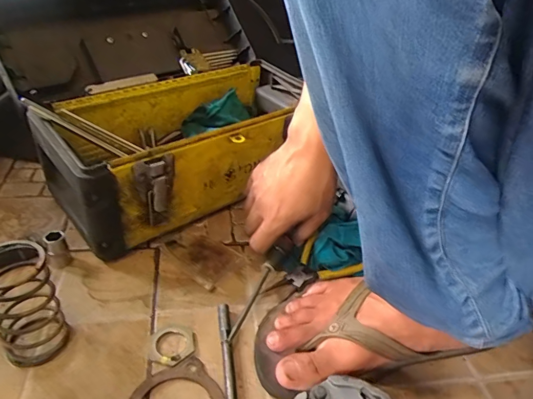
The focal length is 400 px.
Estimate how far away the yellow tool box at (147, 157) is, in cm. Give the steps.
Edges: (39, 157), (294, 109)
True size ~ 35.9 cm
Size in the image = sqrt((294 - 39)**2 + (157 - 109)**2) = 259 px
Distance = focal length * true size / size in the image = 400 * 35.9 / 259 = 55.4 cm
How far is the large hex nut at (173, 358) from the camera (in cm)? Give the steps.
Edges: (148, 346), (195, 346)
True size ~ 4.4 cm
Size in the image = 195 - 148 = 47 px
Distance = focal length * true size / size in the image = 400 * 4.4 / 47 = 37.4 cm
